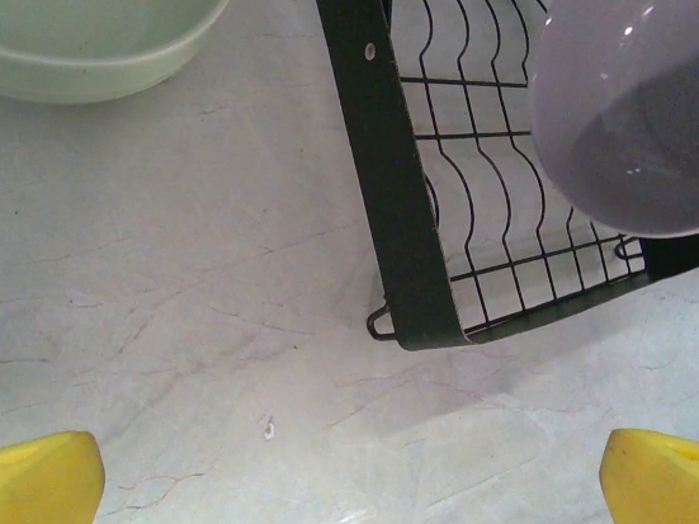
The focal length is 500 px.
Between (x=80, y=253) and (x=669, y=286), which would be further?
(x=669, y=286)

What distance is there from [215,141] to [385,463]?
7.85 inches

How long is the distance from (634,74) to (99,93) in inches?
9.98

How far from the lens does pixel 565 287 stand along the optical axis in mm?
393

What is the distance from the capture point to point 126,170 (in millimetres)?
235

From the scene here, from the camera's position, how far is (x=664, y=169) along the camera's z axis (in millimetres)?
253

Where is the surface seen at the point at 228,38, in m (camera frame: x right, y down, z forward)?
(-0.067, -0.124, 0.277)

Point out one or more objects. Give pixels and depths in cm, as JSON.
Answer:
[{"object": "bowl", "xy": [633, 117], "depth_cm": 26.0}, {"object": "rack", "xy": [386, 190], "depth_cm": 25.7}]

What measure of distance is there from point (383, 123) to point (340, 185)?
0.057 meters

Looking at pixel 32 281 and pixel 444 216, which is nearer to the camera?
pixel 32 281

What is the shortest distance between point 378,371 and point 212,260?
0.372 ft

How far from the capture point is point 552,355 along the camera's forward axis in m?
0.371

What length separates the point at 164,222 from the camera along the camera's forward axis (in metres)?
0.240

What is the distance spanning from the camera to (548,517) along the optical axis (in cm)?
33.8

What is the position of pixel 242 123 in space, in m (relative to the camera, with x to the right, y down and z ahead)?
(-0.058, -0.075, 0.272)

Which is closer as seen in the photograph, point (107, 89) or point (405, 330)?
point (107, 89)

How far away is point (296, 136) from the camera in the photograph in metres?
0.288

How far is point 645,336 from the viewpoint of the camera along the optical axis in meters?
0.442
